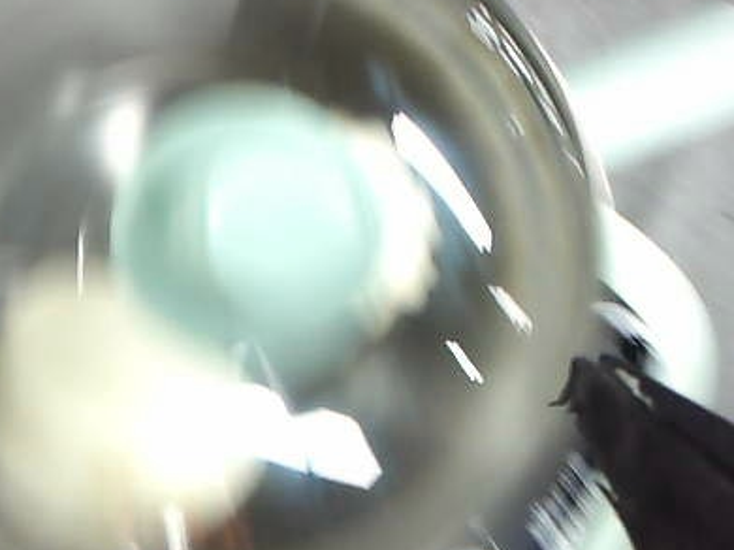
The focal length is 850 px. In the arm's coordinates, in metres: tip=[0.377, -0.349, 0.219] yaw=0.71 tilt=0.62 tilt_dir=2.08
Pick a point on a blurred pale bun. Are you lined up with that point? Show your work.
Blurred pale bun: at (95, 426)
Going straight down, the gripper lands at: (231, 390)
Offset right in the picture: about -0.029 m
Offset up in the picture: about -0.007 m
Picture right, in the arm's axes = (cos(yaw), sin(yaw)) = (cos(0.71), sin(0.71)) = (0.758, 0.652)
Picture up, in the arm's axes = (-sin(yaw), cos(yaw)) = (-0.652, 0.758)
Move = offset right * picture right + offset up * picture up = -0.029 * (0.758, 0.652) + (-0.007) * (-0.652, 0.758) = (-0.017, -0.024) m
Goal = tip + move = (0.377, -0.349) + (-0.017, -0.024) = (0.360, -0.373) m
Distance to move = sqrt((-0.017)^2 + (-0.024)^2) = 0.029 m
Lined up (within 0.02 m)? 0.029 >= 0.02, so no
